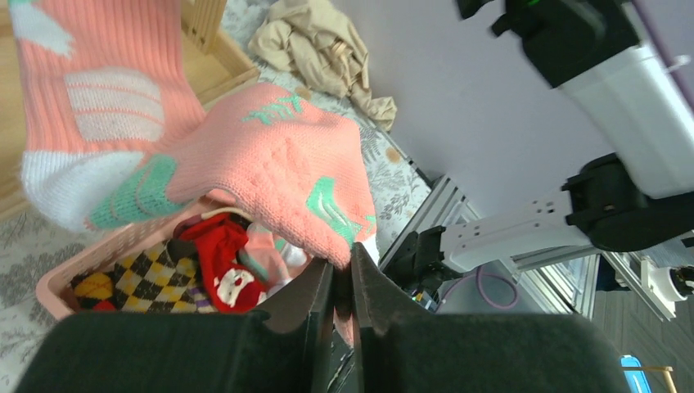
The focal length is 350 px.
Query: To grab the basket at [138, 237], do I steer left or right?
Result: Aligning the TCP with the basket requires a shift to the left.
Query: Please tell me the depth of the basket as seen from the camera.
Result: From the viewpoint of this photo, the basket is 44.2 cm away.
